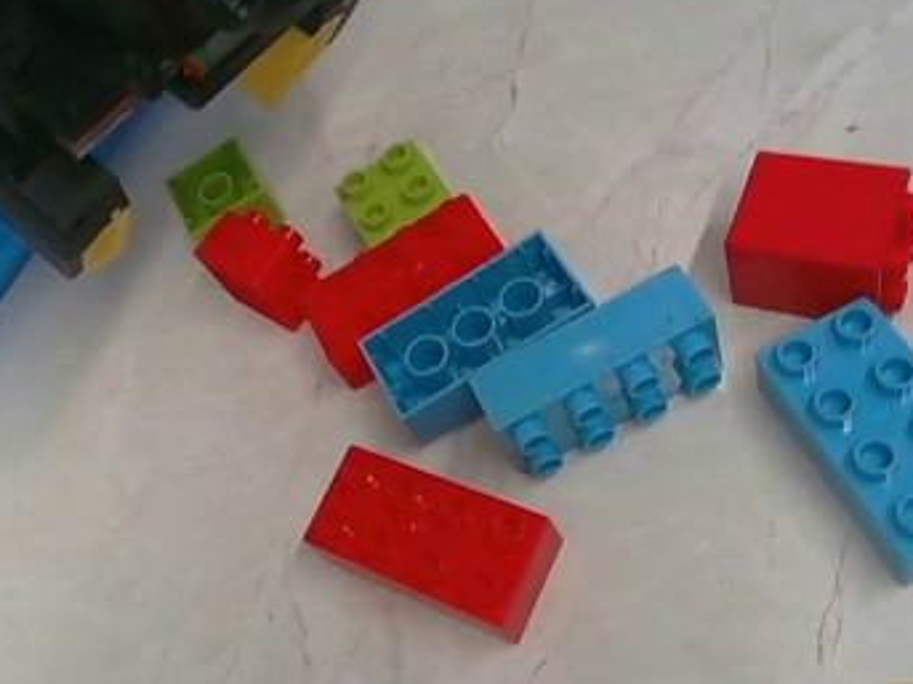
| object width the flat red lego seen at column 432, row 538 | 3.2 cm |
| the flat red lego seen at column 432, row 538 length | 6.5 cm |
